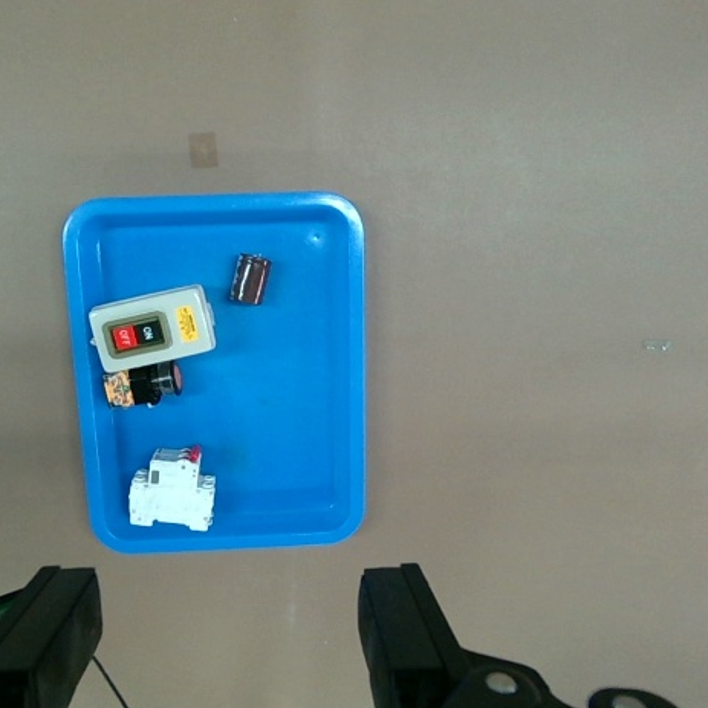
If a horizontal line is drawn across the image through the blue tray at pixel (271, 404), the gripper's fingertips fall below it.
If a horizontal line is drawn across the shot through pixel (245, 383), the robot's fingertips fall below it.
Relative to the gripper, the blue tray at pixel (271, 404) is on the right.
